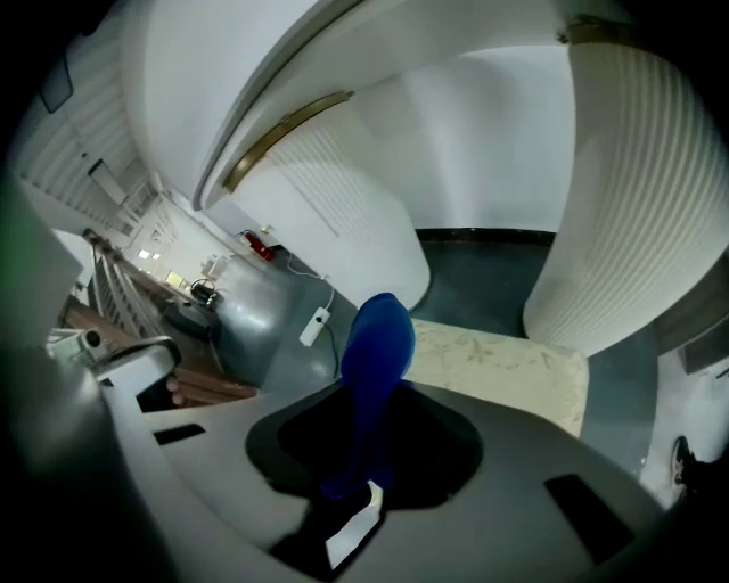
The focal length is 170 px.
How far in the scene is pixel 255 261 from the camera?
7.013 feet

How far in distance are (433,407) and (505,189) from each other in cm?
75.2

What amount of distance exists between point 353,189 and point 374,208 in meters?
0.07

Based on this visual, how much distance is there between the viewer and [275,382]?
911 mm

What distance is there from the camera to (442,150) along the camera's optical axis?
0.47 m

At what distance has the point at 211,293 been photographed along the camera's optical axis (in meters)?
2.62

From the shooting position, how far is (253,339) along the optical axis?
4.074ft

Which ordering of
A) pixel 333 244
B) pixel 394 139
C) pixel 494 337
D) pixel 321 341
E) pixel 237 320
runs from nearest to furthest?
pixel 494 337, pixel 333 244, pixel 394 139, pixel 321 341, pixel 237 320

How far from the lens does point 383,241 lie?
46.0cm

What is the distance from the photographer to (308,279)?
1268 millimetres

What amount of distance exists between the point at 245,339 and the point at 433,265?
5.209 ft

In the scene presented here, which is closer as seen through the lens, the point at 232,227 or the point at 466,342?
the point at 466,342

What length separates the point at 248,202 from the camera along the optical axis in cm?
30.9

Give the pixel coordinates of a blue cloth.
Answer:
[378,343]

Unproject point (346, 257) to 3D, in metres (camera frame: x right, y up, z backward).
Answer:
(-0.056, 0.091, -0.455)

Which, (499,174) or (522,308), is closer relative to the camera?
(499,174)

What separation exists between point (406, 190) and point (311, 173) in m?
0.53

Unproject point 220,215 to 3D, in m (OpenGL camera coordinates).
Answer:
(-1.822, 0.941, -1.644)
